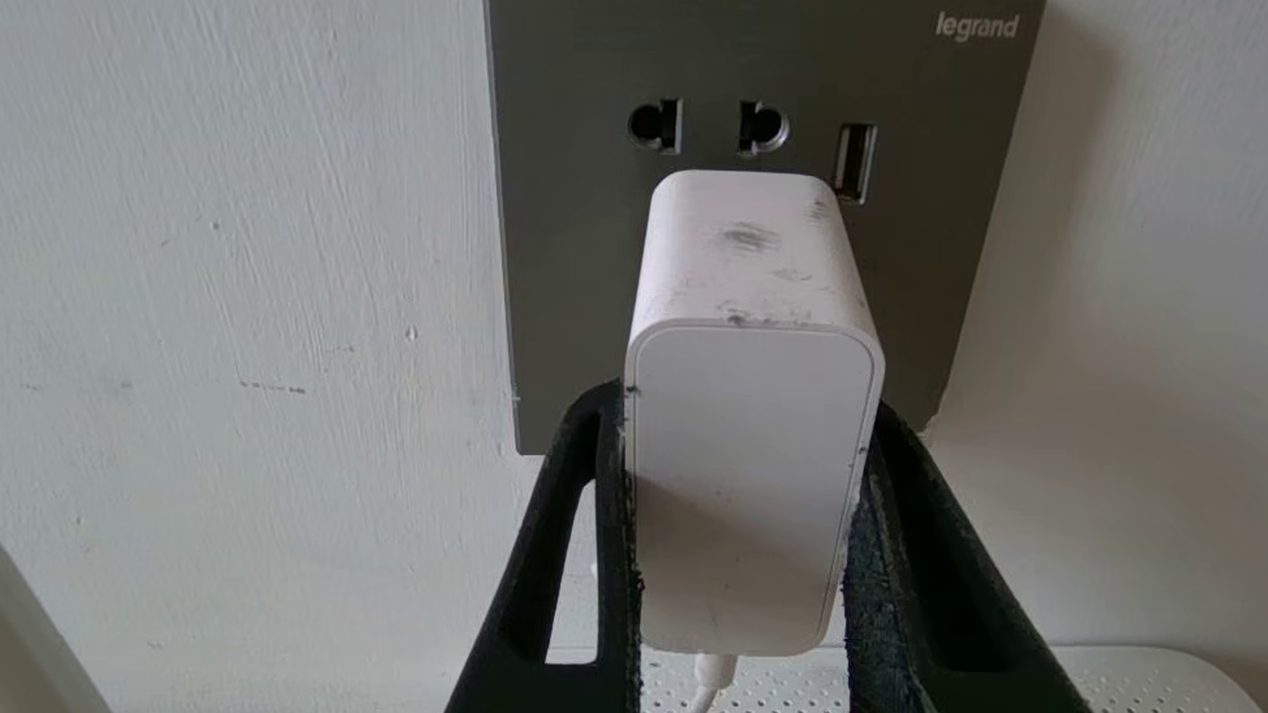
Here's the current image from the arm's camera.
[request] If you measured the white cube-shaped adapter at pixel (752, 373) with a tape, what would you get along its longest side?
A) 4.0 cm B) 14.8 cm C) 7.6 cm D) 2.1 cm
[reply] C
[request] What's the grasp width for the white cube-shaped adapter at pixel (752, 373)?
A) 6.4 cm B) 13.2 cm C) 3.1 cm D) 1.5 cm
[reply] C
[request] Please tell me the depth of the wall socket at pixel (828, 76) as seen from the camera.
A) 22.7 cm B) 13.8 cm
[reply] B
